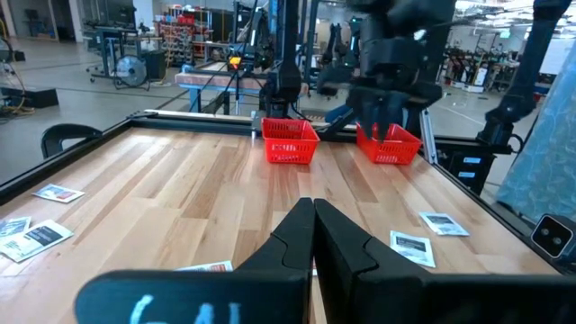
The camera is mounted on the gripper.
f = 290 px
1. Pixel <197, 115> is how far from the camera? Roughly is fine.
850 mm
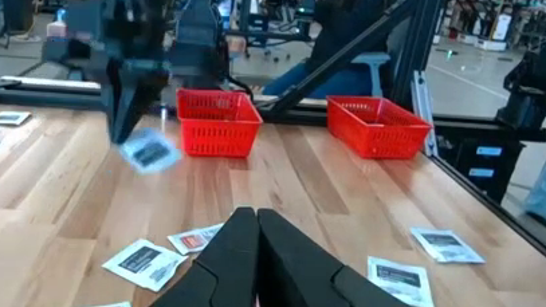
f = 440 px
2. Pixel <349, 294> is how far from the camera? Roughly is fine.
66 mm
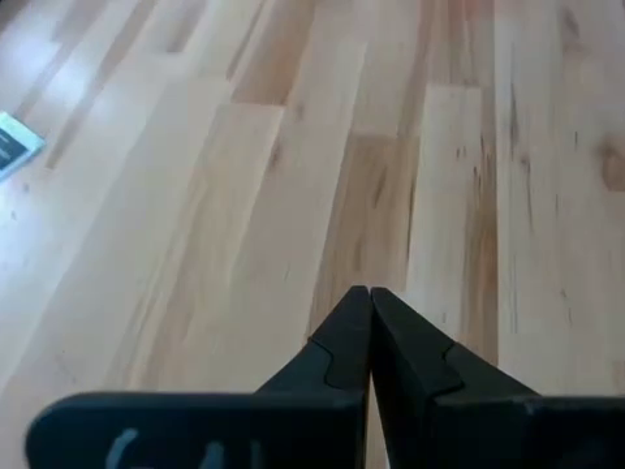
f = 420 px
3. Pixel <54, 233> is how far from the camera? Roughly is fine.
246 mm
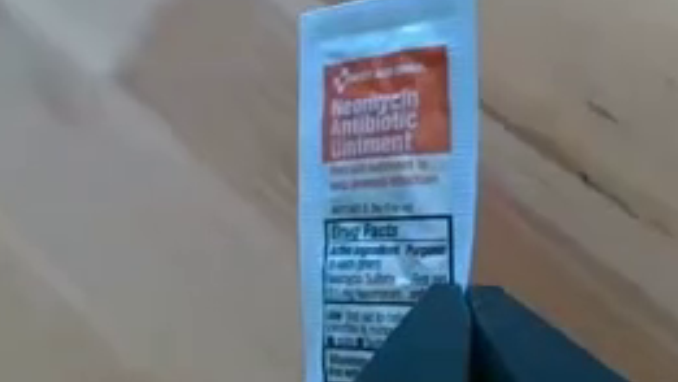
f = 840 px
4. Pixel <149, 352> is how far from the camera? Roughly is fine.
183 mm
